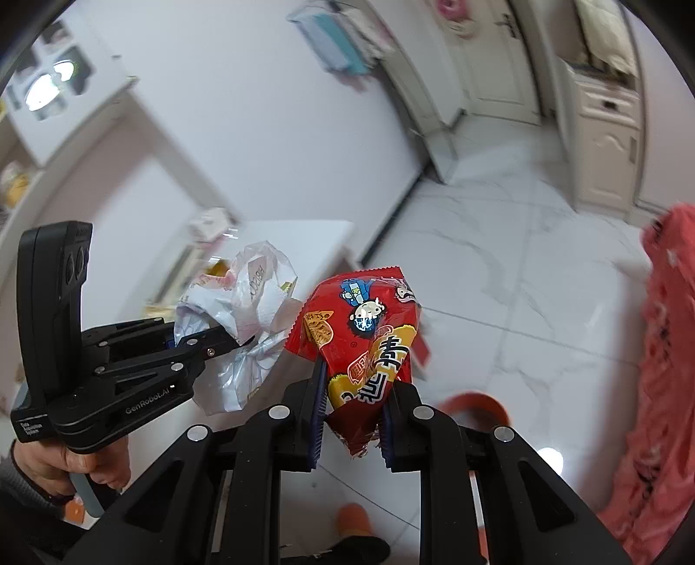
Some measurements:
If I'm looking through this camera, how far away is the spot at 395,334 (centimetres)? Roughly 10.0 cm from the viewpoint.
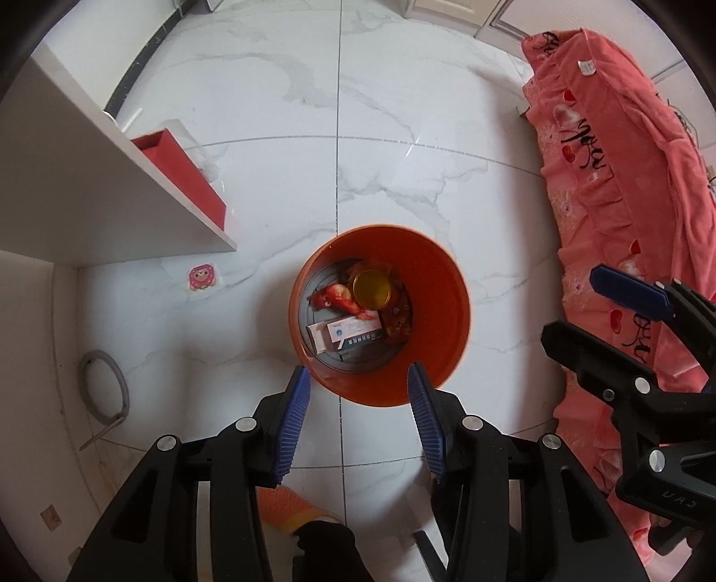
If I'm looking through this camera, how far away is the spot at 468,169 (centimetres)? Roughly 62.4 cm from the viewpoint.
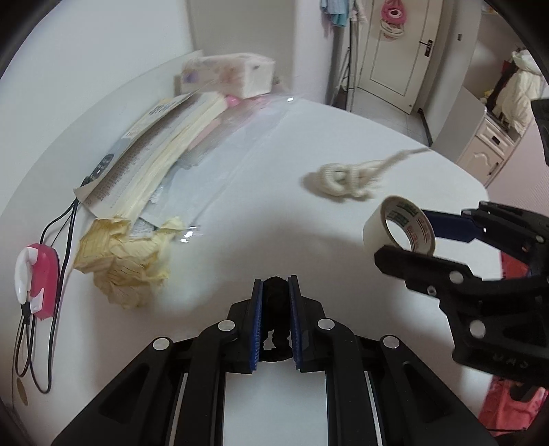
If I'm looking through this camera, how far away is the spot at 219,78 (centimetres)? Roughly 22.7 cm from the viewpoint.
